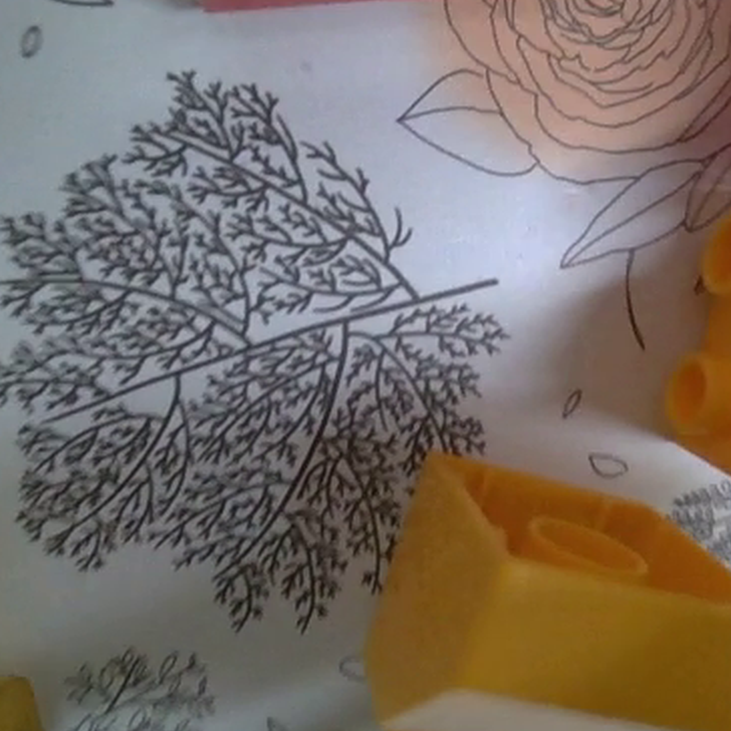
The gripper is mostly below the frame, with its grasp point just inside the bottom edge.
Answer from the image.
Operator: Report fingertip-to-orange-yellow square brick @ (553, 625) range. Tell me briefly.
Robot: About 3.4 centimetres from the orange-yellow square brick @ (553, 625).
